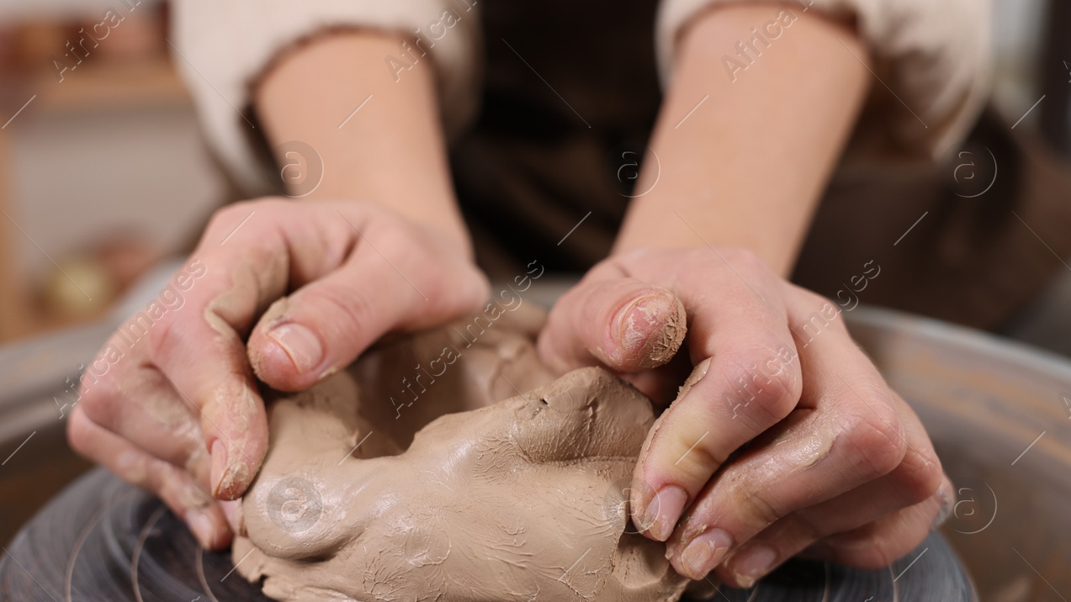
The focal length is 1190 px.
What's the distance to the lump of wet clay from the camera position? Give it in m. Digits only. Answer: 0.354
